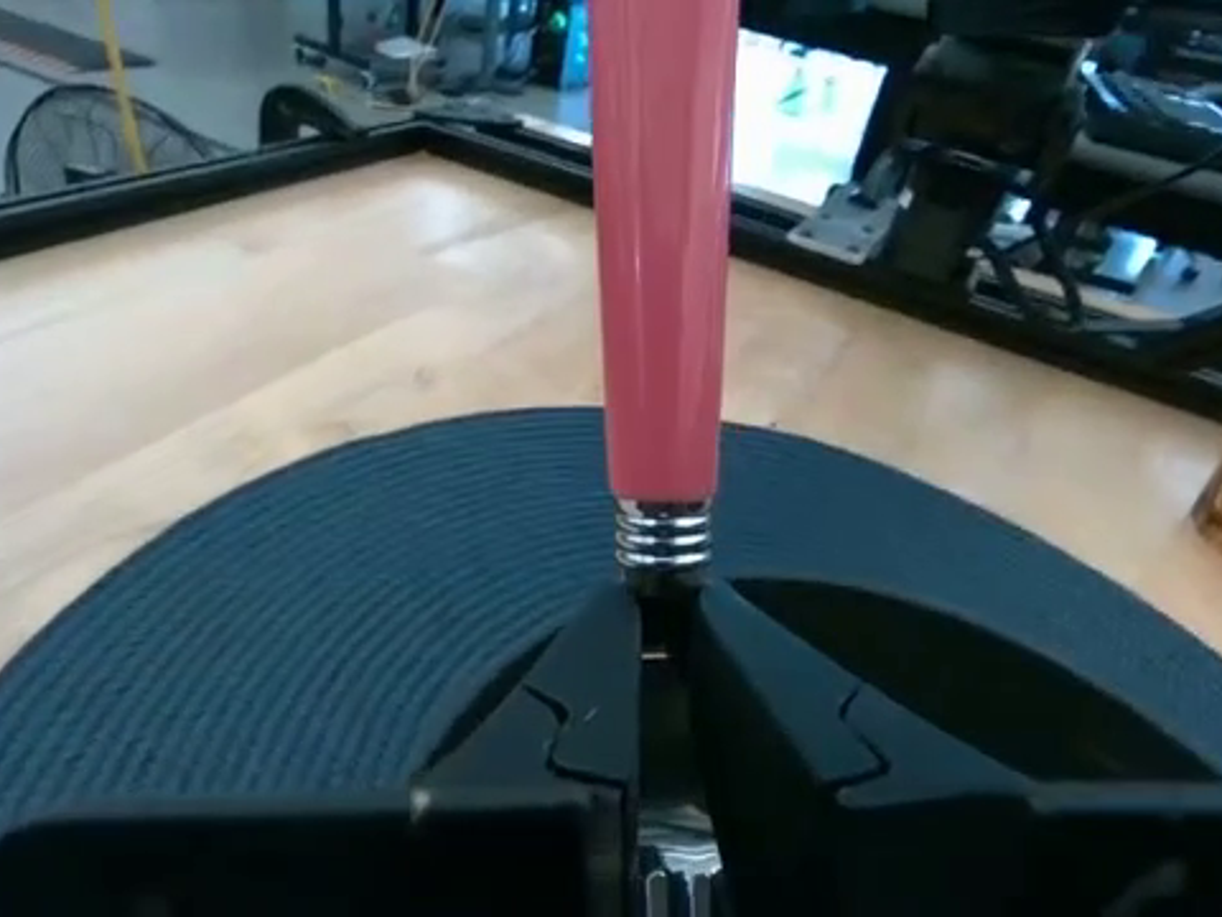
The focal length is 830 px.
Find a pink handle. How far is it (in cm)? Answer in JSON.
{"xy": [660, 39], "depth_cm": 8.6}
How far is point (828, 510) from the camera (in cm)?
30.9
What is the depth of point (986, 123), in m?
0.451
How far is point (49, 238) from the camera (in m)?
0.393
